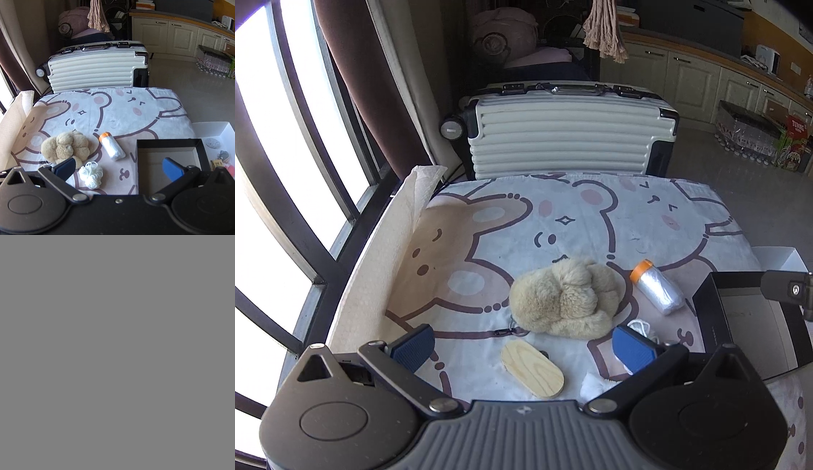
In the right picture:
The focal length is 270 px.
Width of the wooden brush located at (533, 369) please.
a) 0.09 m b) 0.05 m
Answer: b) 0.05 m
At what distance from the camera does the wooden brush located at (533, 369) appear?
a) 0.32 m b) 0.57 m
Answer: a) 0.32 m
